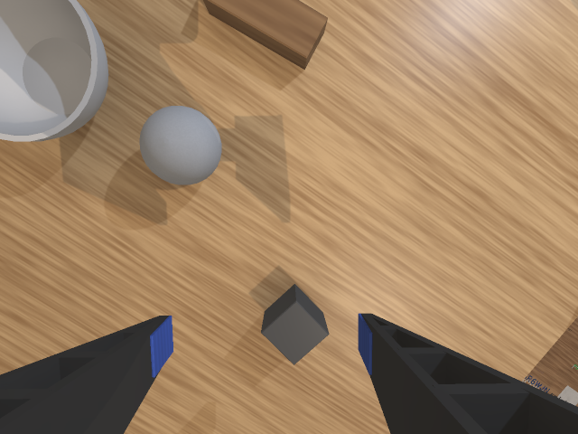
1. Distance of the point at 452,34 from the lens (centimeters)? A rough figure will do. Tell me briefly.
Looks like 17 cm.
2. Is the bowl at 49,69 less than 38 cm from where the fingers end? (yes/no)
yes
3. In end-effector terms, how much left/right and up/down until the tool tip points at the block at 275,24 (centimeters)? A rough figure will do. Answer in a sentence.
Move 0 cm to the right and 15 cm up to align with the block at 275,24.
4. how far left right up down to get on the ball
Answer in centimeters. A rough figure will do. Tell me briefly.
That's 4 cm to the left and 8 cm up.
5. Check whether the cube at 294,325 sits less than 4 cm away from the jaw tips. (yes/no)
no
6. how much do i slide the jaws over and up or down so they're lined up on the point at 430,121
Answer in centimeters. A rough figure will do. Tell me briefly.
Just 10 cm to the right and 10 cm up.
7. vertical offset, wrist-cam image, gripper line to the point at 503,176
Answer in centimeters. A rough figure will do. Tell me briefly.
I'd say 6 cm up.
